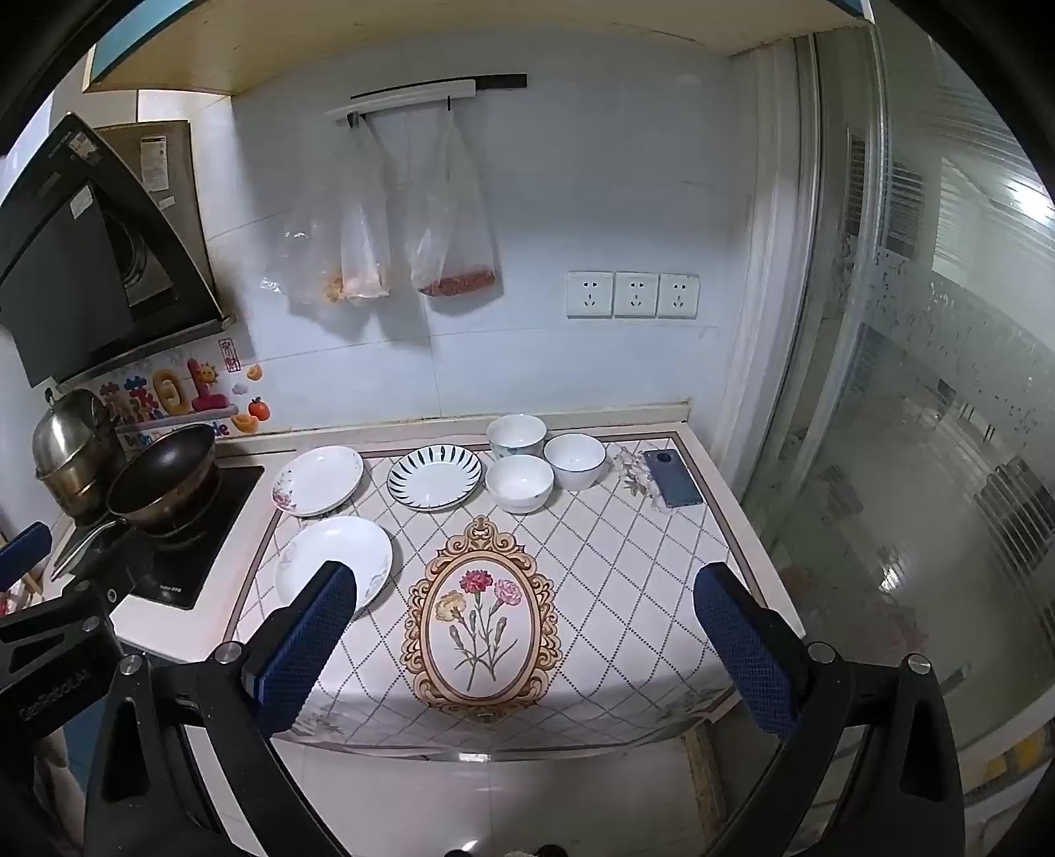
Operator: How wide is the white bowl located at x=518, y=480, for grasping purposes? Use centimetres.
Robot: roughly 11.5 centimetres
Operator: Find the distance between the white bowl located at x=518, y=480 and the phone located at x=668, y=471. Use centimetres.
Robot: roughly 28.4 centimetres
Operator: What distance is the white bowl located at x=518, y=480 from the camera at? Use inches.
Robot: roughly 27.9 inches
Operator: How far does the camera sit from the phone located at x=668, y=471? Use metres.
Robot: roughly 0.739 metres
